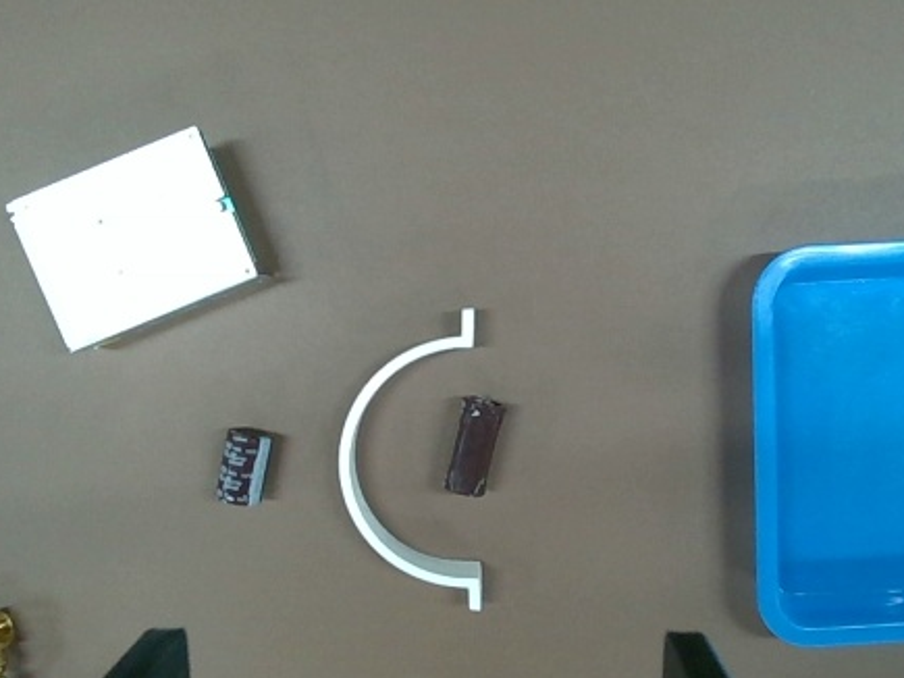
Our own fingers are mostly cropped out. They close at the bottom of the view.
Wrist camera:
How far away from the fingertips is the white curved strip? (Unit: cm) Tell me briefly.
Around 38.0 cm to the white curved strip.
